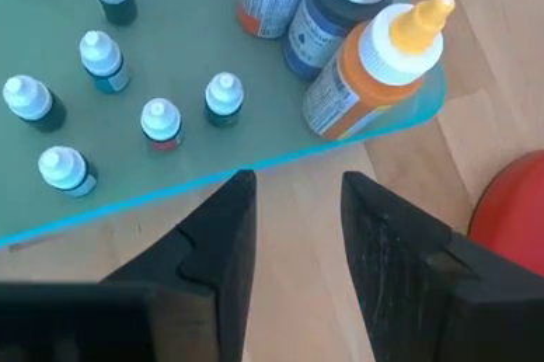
Quick one: depth of the small dark food coloring bottle at (34, 103)? Answer in a sentence.
Answer:
In this image, the depth of the small dark food coloring bottle at (34, 103) is roughly 197 mm.
What width must the gripper clear to close on the small dark food coloring bottle at (34, 103)? Answer in a sentence.
Answer:
The true width of the small dark food coloring bottle at (34, 103) is 17 mm.
